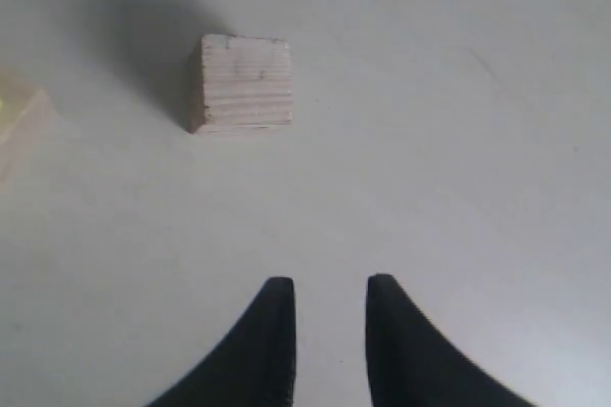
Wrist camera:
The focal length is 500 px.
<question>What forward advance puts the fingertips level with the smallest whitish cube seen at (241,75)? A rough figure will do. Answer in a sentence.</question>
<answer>The approach depth from the fingertips to the smallest whitish cube seen at (241,75) is about 0.18 meters.</answer>
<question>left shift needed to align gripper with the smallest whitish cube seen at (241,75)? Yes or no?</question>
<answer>yes</answer>
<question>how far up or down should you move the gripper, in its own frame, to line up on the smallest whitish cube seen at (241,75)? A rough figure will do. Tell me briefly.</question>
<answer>Shift 0.03 meters up.</answer>
